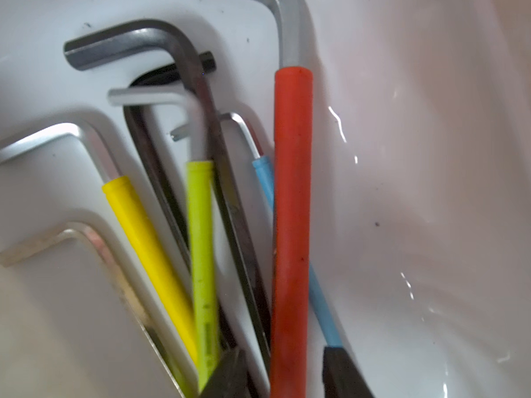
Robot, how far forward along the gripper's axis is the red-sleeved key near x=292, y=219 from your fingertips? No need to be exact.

0.03 m

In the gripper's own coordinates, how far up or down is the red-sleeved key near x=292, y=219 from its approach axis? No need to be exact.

0.04 m up

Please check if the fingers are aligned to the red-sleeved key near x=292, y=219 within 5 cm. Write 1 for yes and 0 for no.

1

